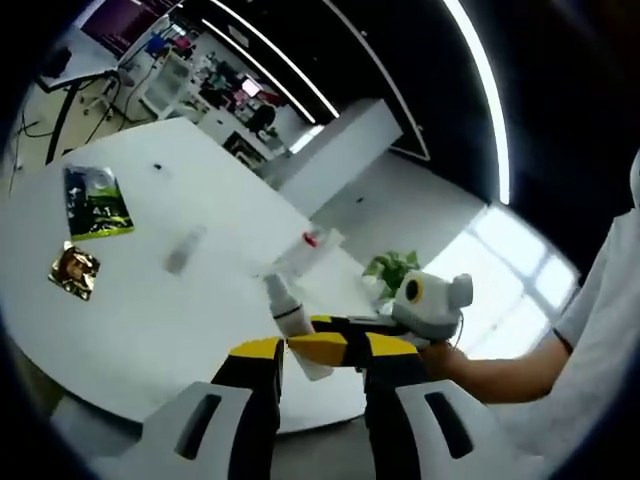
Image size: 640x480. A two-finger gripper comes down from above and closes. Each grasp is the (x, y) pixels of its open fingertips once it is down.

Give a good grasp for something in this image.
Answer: [[181, 236], [198, 251]]

